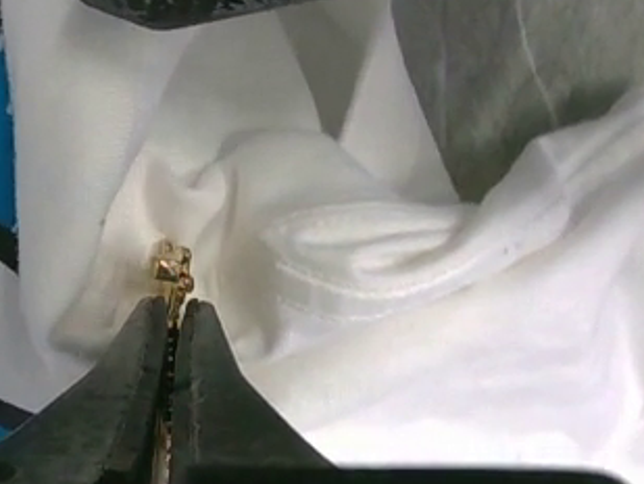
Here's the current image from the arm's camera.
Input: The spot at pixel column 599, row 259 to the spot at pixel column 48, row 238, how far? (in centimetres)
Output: Around 12.8 cm
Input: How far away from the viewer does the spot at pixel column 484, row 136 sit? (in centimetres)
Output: Around 21.9 cm
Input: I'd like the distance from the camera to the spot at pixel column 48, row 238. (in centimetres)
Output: Around 13.6 cm
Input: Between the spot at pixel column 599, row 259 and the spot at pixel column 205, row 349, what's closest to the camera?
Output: The spot at pixel column 205, row 349
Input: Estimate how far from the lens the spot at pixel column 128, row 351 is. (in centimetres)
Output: Around 11.1 cm
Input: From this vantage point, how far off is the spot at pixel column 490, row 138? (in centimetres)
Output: Around 22.0 cm
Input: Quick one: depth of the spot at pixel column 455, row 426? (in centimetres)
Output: Around 19.2 cm
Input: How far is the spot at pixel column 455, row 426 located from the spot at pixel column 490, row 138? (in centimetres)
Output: Around 7.5 cm
